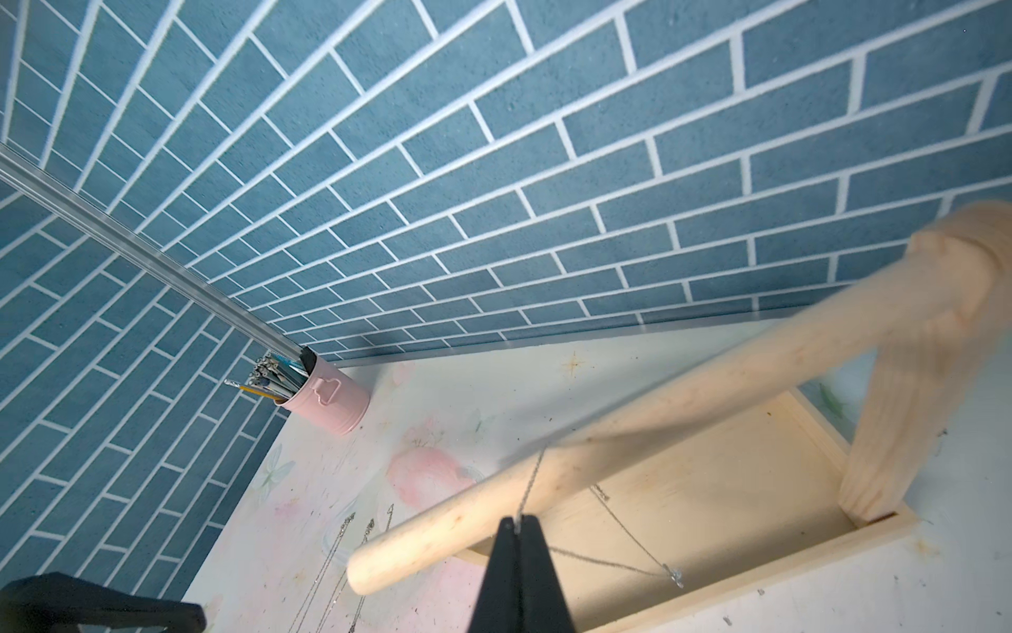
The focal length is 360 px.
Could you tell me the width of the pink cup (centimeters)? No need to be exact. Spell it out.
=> Eleven centimetres
